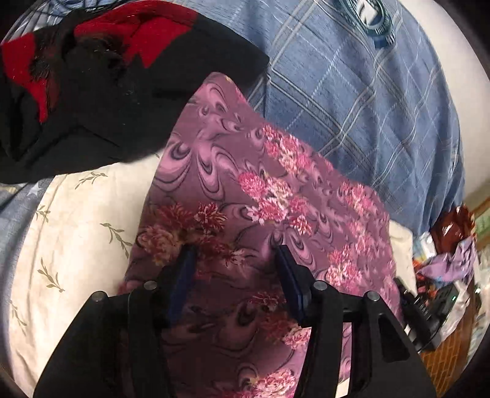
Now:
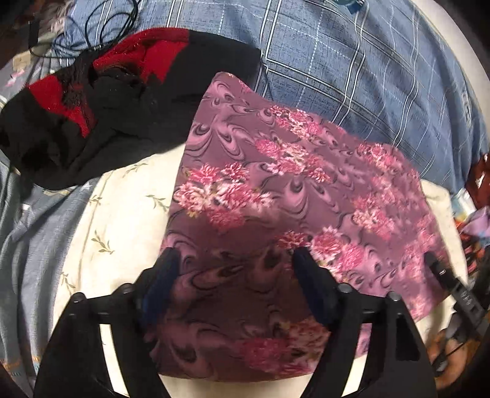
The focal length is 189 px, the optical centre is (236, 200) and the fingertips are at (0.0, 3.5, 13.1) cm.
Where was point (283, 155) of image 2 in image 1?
[266, 195]
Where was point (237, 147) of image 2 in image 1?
[217, 181]
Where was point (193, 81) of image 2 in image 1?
[184, 75]
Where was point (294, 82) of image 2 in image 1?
[293, 103]
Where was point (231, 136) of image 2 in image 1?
[213, 166]
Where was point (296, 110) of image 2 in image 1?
[288, 136]
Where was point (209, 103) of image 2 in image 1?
[196, 111]
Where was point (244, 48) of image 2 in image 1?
[252, 50]
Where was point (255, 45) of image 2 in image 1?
[265, 50]
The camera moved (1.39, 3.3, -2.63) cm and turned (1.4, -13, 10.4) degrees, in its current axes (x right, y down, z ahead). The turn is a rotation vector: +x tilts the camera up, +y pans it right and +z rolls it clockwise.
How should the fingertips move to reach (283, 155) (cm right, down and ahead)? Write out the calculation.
Same point in image 1: (266, 195)
Lens distortion: small
With the camera's turn undone = (266, 195) rotated by (-1.4, 13, -10.4) degrees = (311, 190)
Shift in y = 190 - 155 = 35 px
Pixels from centre = 190 - 200 = -10 px
Depth = (focal length * move down - pixels from centre * move ahead) / shift = (189 * 3.3 - (-10) * (-2.63)) / 35 = (623.7 - 26.3) / 35 = 597.4 / 35 = 17.1 cm
Right of the camera: about 4.4 cm
Down from the camera: about -4.3 cm
Offset = (right, down, depth) - fingertips = (4.4, -4.3, 17.1) - (0.0, 3.5, 13.1) = (4.4, -7.8, 4.0) cm
Between the fingers? no
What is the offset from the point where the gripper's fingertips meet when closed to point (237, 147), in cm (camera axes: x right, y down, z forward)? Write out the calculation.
Same point in image 1: (217, 181)
Lens distortion: small
With the camera's turn undone = (217, 181) rotated by (-1.4, 13, -10.4) degrees = (257, 185)
Shift in y = 185 - 147 = 38 px
Pixels from centre = 185 - 200 = -15 px
Depth = (focal length * move down - pixels from centre * move ahead) / shift = (189 * 3.3 - (-15) * (-2.63)) / 38 = (623.7 - 39.45) / 38 = 584.25 / 38 = 15.4 cm
Right of the camera: about 0.1 cm
Down from the camera: about -4.5 cm
Offset = (right, down, depth) - fingertips = (0.1, -4.5, 15.4) - (0.0, 3.5, 13.1) = (0.1, -8.0, 2.3) cm
Between the fingers? no
